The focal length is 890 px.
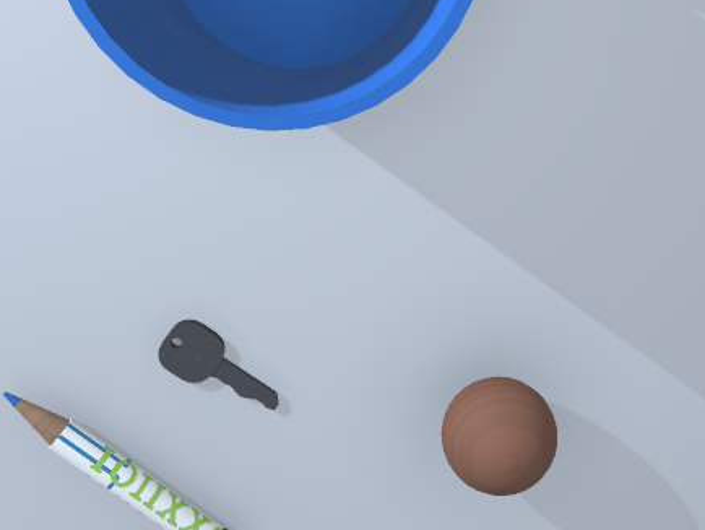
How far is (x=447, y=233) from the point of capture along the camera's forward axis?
0.309m

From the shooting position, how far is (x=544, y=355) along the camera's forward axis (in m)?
0.323

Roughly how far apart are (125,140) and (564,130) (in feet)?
0.482

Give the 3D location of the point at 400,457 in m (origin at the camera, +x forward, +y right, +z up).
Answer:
(0.334, 0.018, -0.071)

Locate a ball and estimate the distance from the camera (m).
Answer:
(499, 436), 0.290 m

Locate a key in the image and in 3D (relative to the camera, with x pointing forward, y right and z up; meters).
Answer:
[208, 361], at (0.318, -0.050, -0.034)

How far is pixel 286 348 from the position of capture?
32.0 cm

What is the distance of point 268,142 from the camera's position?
0.298m

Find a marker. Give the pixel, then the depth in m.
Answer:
(132, 483), 0.322 m

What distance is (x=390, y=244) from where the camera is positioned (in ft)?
1.015

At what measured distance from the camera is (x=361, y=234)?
308 millimetres

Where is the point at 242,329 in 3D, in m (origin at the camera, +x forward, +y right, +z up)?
(0.318, -0.038, -0.022)

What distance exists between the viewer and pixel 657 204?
30.7cm

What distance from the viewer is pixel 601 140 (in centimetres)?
30.0
